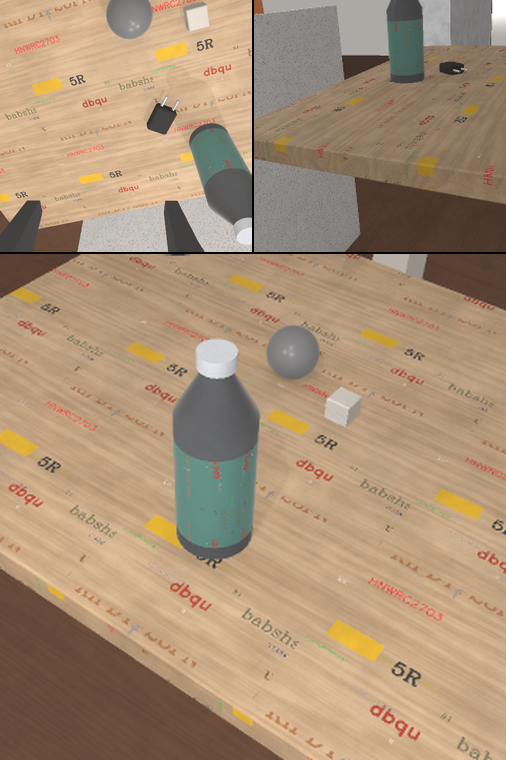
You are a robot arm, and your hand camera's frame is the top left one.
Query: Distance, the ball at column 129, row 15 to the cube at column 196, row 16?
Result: 88 mm
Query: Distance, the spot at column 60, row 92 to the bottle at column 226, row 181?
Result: 268 mm
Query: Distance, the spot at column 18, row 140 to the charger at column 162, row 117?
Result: 244 mm
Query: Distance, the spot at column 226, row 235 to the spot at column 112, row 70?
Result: 627 mm
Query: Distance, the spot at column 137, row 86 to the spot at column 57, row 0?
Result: 158 mm
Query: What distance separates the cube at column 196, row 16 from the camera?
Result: 343 mm
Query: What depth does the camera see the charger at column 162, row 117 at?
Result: 425 mm
